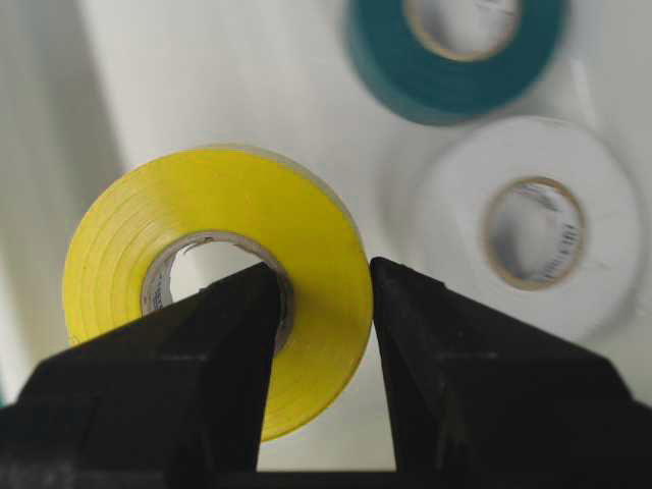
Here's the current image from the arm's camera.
The distance between the camera and pixel <622, 346> comes out to 232 millimetres.
The camera sees pixel <538, 236> at a depth of 227 millimetres.
From the viewpoint of this photo, pixel <404, 343> is 117 millimetres away.
The estimated depth of pixel <43, 307> from the camera is 202 millimetres.
Seen from the camera, pixel <404, 293> lies at a depth of 121 millimetres.
The depth at pixel <178, 127> is 214 millimetres.
Relative to the camera, pixel <362, 293> sits at a depth of 142 millimetres.
